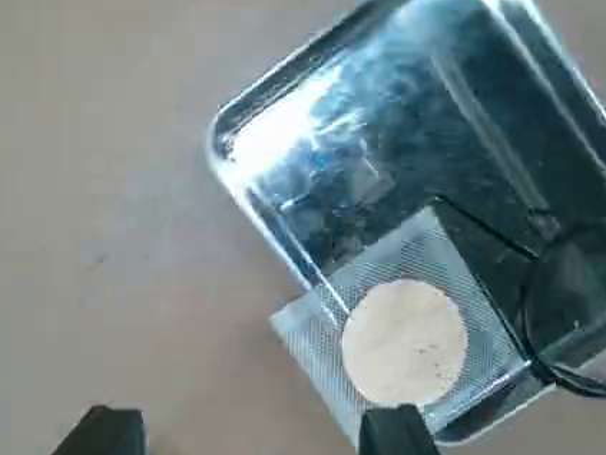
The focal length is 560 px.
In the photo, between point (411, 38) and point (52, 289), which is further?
point (52, 289)

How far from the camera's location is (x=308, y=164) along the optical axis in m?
0.357

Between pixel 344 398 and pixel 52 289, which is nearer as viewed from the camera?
pixel 344 398

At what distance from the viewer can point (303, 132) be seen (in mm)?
355

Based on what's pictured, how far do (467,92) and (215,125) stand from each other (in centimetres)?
15.6

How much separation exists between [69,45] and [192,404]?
25.3 cm

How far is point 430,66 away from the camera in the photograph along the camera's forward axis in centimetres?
34.6

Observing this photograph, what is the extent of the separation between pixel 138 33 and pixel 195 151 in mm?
82

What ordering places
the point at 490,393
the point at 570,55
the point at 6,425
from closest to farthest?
1. the point at 570,55
2. the point at 490,393
3. the point at 6,425

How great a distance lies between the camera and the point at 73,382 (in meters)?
0.385

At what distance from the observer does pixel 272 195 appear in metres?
0.361

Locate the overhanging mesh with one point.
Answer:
[401, 342]

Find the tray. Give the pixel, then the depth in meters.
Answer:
(260,132), 0.356 meters

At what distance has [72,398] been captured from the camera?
1.268 feet

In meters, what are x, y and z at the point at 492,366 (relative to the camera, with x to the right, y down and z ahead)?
(0.124, 0.092, 0.364)

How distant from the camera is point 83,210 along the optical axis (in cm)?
36.8

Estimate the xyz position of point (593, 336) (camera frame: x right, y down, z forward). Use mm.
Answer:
(189, 71, 361)

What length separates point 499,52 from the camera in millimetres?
342

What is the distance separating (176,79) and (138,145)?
0.049m
